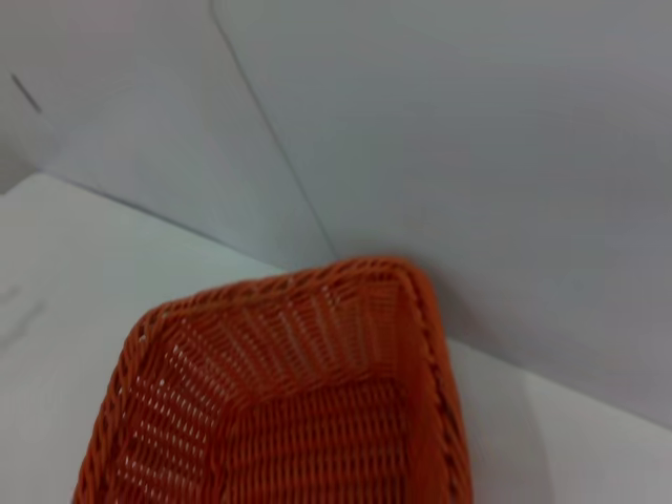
<question>Which one's nearer, the point at (573, 165) or the point at (197, 138)?</question>
<answer>The point at (573, 165) is closer.</answer>
<question>how far is it the point at (250, 345) to the orange basket at pixel (305, 420)
Use millimetres.</question>
<answer>Close to 63 mm.</answer>
<question>Which one is more in the foreground, the point at (2, 156) or the orange basket at pixel (305, 420)?</question>
<answer>Going with the orange basket at pixel (305, 420).</answer>
